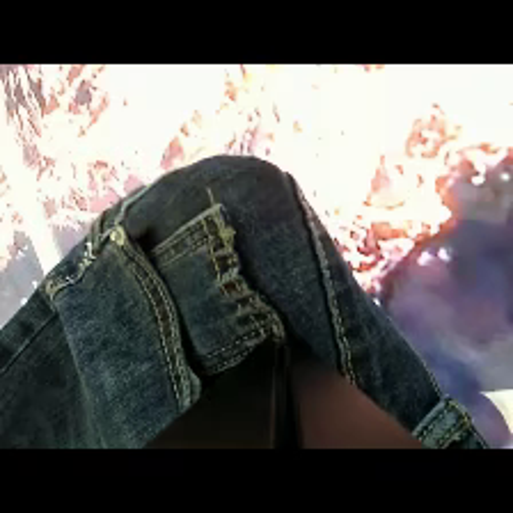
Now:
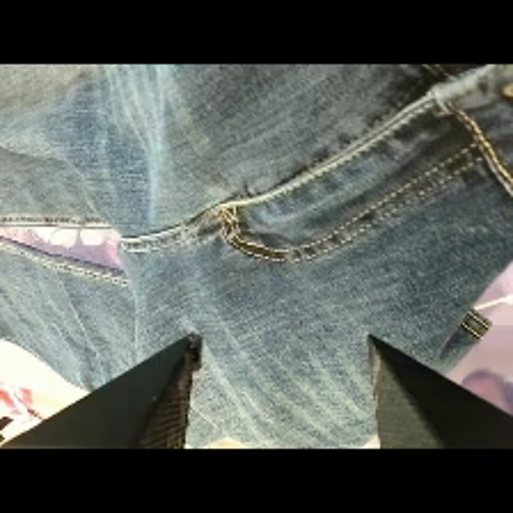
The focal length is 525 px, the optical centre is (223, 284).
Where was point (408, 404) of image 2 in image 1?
on the gripper
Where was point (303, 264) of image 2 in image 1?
out of view
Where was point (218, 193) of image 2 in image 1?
out of view
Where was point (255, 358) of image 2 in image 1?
out of view
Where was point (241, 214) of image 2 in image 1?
out of view
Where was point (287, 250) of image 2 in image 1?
out of view
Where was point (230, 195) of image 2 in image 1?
out of view
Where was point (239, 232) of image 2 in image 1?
out of view
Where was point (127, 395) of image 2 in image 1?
on the gripper
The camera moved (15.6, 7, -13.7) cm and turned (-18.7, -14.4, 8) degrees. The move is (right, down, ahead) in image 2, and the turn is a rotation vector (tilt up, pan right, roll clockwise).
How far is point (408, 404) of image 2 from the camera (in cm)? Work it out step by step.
Same point in image 1: it moves with the camera, so can't triangulate
Depth by eye ≈ 12.7 cm
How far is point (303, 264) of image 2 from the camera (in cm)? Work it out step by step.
Same point in image 1: out of view, so can't triangulate
Depth by eye ≈ 24.9 cm
